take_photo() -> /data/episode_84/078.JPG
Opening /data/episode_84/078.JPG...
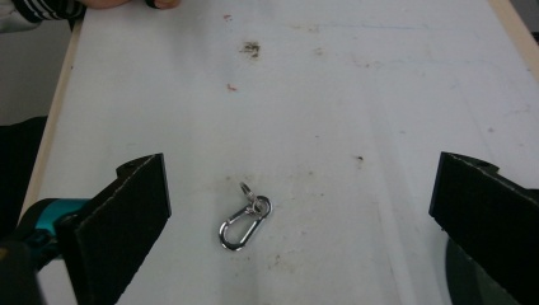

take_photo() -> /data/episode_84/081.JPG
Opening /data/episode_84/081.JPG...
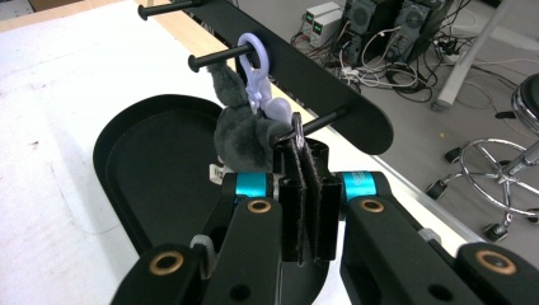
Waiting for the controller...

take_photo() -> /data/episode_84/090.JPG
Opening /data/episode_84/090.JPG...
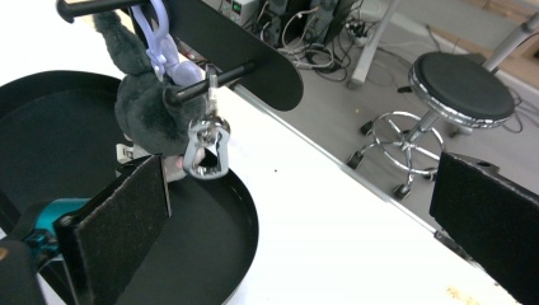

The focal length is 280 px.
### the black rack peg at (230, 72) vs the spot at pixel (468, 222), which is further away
black rack peg at (230, 72)

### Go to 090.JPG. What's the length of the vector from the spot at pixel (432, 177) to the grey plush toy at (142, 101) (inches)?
52

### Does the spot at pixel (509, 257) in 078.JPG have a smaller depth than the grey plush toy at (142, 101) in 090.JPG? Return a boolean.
true

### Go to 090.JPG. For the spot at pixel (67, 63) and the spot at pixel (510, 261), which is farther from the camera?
spot at pixel (67, 63)

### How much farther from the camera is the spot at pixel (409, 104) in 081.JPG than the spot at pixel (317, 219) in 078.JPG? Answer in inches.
46

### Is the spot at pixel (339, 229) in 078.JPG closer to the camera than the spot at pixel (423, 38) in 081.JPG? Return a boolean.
true

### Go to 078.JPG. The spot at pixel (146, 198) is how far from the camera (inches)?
3

